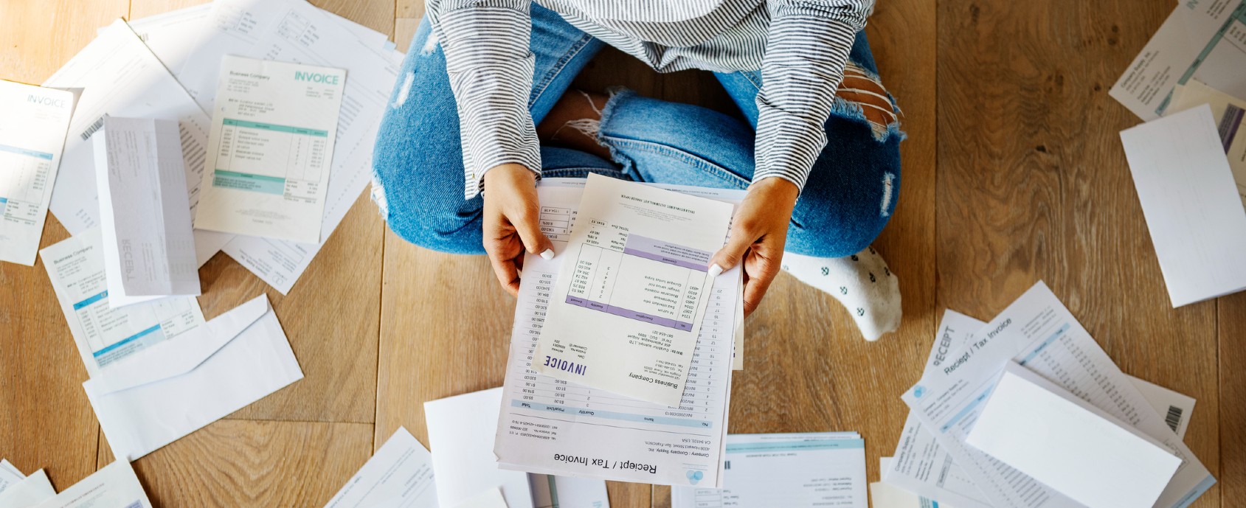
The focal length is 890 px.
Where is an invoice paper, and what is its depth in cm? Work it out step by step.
Pixel: (605, 415)
Edges: (537, 186), (654, 482)
Span in pixels = sqrt((654 - 537)**2 + (482 - 186)**2) = 318 px
Physical span ~ 27.3 cm
Depth = focal length * physical span / span in pixels = 890 * 27.3 / 318 = 76.4 cm
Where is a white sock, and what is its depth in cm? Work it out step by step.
Pixel: (853, 287)
Edges: (784, 253), (900, 314)
Span in pixels = sqrt((900 - 784)**2 + (314 - 253)**2) = 131 px
Physical span ~ 14.5 cm
Depth = focal length * physical span / span in pixels = 890 * 14.5 / 131 = 98.5 cm
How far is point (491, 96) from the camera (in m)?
0.762
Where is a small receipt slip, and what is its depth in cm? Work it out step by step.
Pixel: (632, 290)
Edges: (600, 388), (665, 191)
Span in pixels = sqrt((665 - 600)**2 + (388 - 191)**2) = 207 px
Physical span ~ 17.5 cm
Depth = focal length * physical span / span in pixels = 890 * 17.5 / 207 = 75.2 cm
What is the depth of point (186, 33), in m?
1.081
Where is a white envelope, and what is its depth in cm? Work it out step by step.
Pixel: (192, 380)
Edges: (99, 425), (284, 335)
Span in pixels = sqrt((284 - 99)**2 + (425 - 335)**2) = 206 px
Physical span ~ 24.0 cm
Depth = focal length * physical span / span in pixels = 890 * 24.0 / 206 = 103.7 cm
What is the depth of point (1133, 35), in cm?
107.8
